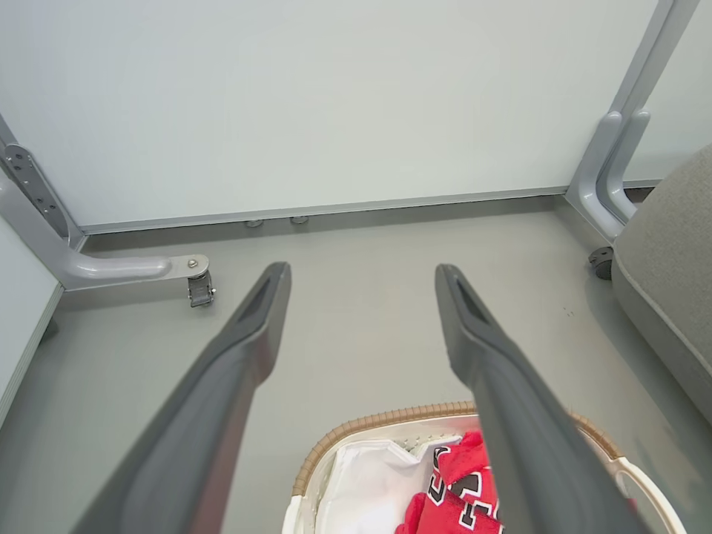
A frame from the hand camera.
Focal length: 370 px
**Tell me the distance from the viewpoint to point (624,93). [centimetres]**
59.7 centimetres.

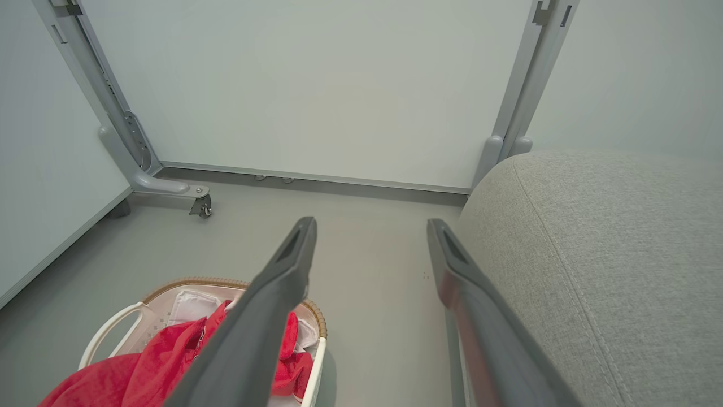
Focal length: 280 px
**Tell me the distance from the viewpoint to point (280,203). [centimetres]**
81.0 centimetres.

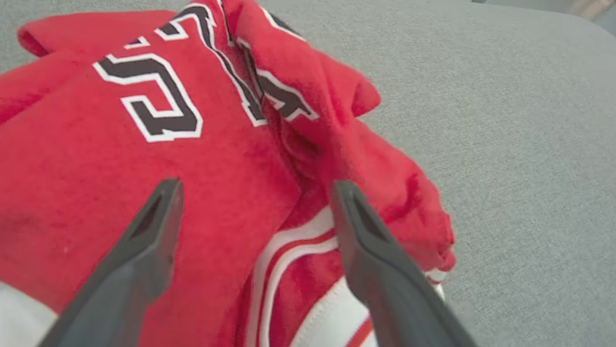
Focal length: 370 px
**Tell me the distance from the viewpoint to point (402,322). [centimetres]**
7.1 centimetres.

